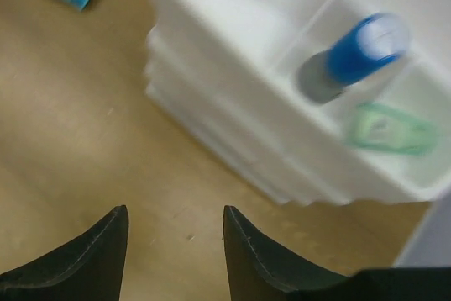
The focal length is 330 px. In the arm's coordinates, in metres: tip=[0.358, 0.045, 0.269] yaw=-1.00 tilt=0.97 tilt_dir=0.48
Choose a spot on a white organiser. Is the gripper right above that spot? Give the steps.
White organiser: at (232, 41)
Where the gripper would land: (157, 206)
Gap right in the image ≈ 0.041 m
Gap up in the image ≈ 0.105 m
Image right, in the arm's axes = (cos(yaw), sin(yaw)) = (cos(-1.00), sin(-1.00)) = (0.540, -0.841)
Image up, in the arm's axes = (-sin(yaw), cos(yaw)) = (0.841, 0.540)
Move = gap right × image right + gap up × image up = 0.041 × (0.540, -0.841) + 0.105 × (0.841, 0.540) = (0.110, 0.022) m
New position = tip + move = (0.358, 0.045) + (0.110, 0.022) = (0.468, 0.067) m
Length of the move = √(0.110² + 0.022²) = 0.112 m
Lined up (within 0.02 m)? 0.112 ≥ 0.02, so no
